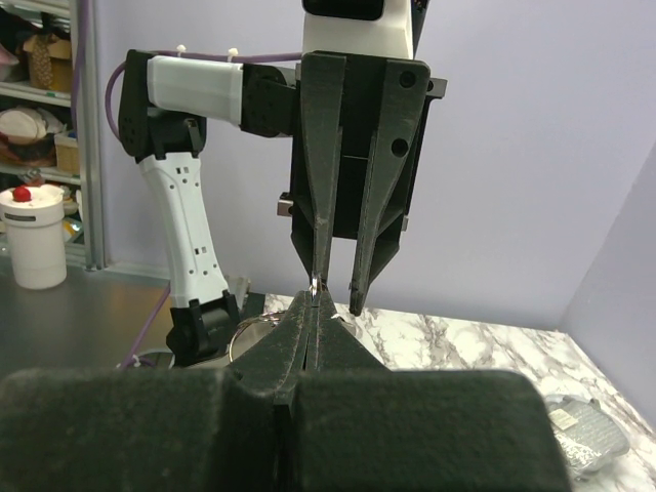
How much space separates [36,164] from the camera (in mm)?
2017

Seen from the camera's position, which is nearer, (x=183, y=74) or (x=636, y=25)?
(x=183, y=74)

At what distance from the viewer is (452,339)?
82.4 cm

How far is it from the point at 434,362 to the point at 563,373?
10.95 inches

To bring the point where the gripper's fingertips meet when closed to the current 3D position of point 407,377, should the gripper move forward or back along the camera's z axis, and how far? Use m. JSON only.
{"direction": "back", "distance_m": 0.115}

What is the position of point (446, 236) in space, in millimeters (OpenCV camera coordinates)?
(243, -25, 846)

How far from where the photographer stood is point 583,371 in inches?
32.14

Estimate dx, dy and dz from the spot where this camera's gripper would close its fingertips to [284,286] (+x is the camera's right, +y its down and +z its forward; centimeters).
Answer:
(-9.4, 6.3, 72.0)

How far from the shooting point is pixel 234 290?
0.819 m

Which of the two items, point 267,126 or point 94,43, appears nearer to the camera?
point 267,126

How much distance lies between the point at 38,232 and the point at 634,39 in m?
1.071

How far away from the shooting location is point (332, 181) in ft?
0.621

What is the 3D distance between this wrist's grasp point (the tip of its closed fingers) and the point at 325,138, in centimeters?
8.5

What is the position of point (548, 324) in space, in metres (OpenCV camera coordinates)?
(0.532, 0.186, 0.974)

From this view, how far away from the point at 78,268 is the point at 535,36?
94.0cm

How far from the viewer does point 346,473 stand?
0.029 m

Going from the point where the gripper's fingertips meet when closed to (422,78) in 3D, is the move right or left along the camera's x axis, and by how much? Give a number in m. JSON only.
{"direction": "right", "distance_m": 0.050}

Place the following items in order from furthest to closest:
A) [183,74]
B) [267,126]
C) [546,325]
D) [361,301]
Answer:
[546,325] > [183,74] > [267,126] > [361,301]

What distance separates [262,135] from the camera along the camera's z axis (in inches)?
13.80

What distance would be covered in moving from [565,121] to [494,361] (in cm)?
48.0

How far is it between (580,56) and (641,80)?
0.442 ft

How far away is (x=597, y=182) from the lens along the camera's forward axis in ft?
2.687

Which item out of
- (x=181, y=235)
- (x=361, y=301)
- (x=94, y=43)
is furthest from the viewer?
(x=94, y=43)

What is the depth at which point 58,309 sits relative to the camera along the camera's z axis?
0.662 metres

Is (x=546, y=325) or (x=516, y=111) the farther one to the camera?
(x=546, y=325)

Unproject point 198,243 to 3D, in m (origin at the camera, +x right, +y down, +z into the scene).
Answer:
(-0.170, -0.006, 0.517)

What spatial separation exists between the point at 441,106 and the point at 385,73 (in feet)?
1.937
